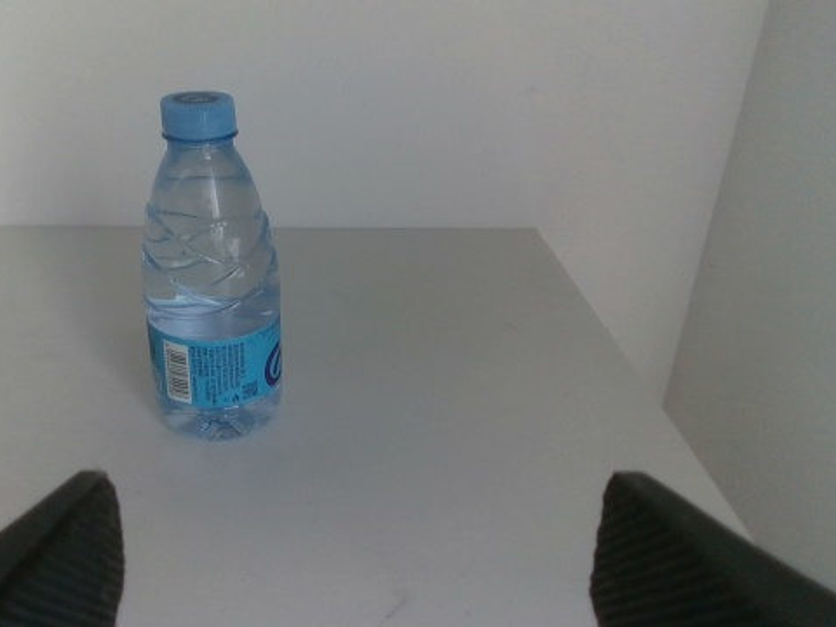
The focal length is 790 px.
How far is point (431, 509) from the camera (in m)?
0.37
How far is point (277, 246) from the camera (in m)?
0.63
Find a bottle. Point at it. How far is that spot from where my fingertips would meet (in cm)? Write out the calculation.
Where the fingertips would meet: pixel (366, 522), depth ~ 11.9 cm
Bottle: pixel (211, 269), depth ~ 35.5 cm
Forward = object depth - fingertip depth = 35.5 - 11.9 = 23.6 cm
Right of the fingertips ~ -5.6 cm
Down from the fingertips ~ -5.1 cm
Distance = sqrt(forward**2 + right**2 + down**2) = sqrt(23.6**2 + (-5.6)**2 + (-5.1)**2) = 24.8 cm
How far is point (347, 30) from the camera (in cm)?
59.1
